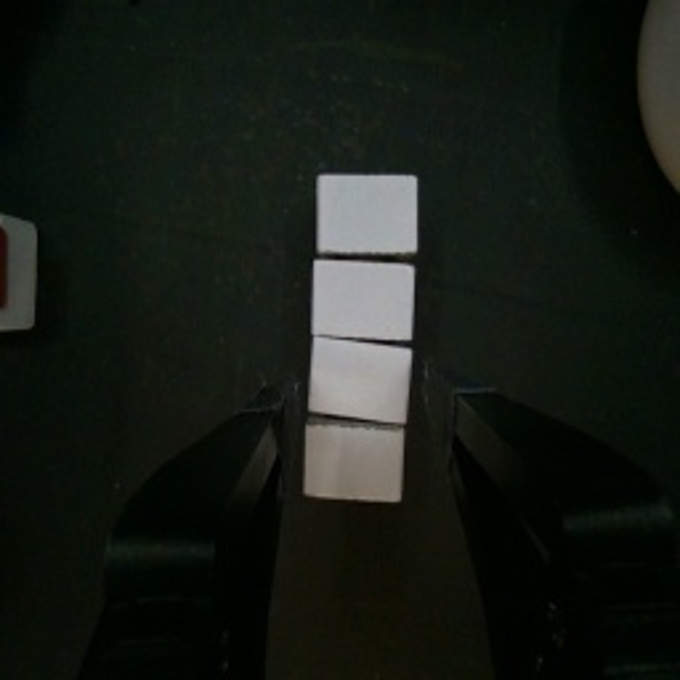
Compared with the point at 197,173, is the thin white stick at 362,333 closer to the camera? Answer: Yep.
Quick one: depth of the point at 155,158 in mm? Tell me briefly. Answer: I'd say 189 millimetres.
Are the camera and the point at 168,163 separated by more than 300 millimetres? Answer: Nope.
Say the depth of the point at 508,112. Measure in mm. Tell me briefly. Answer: The camera is 182 millimetres from the point at 508,112.
